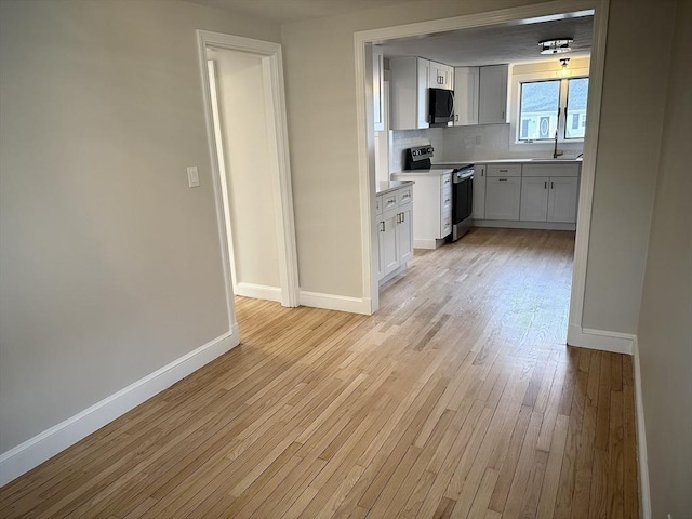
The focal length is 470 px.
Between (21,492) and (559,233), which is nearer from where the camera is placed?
(21,492)

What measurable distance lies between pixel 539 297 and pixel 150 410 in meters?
3.21

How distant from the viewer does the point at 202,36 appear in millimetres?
2920

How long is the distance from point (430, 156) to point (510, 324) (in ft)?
11.9

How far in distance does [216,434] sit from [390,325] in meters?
1.66

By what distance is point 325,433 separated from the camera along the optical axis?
2420mm

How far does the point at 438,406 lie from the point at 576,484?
786 millimetres

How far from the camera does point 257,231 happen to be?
424cm

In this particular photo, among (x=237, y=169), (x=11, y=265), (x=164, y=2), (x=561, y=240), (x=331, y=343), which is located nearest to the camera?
(x=11, y=265)

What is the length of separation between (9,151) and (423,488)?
2.29 metres

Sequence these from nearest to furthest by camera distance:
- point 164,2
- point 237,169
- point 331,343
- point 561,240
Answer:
point 164,2 < point 331,343 < point 237,169 < point 561,240

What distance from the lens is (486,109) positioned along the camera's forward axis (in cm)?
690

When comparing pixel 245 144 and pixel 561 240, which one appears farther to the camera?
pixel 561 240

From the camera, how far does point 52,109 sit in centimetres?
219

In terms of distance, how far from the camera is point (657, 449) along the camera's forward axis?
5.39 ft

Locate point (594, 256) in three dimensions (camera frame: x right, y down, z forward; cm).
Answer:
(159, -2, 303)

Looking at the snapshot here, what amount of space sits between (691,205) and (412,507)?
1.49m

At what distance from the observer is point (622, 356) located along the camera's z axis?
306 centimetres

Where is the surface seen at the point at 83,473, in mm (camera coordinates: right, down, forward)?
(-1223, 996, 2209)

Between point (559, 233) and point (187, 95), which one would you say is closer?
point (187, 95)

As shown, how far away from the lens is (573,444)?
223 cm

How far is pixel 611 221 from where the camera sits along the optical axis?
2928 mm

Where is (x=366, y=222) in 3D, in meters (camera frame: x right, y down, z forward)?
(0.16, -0.30, 3.76)
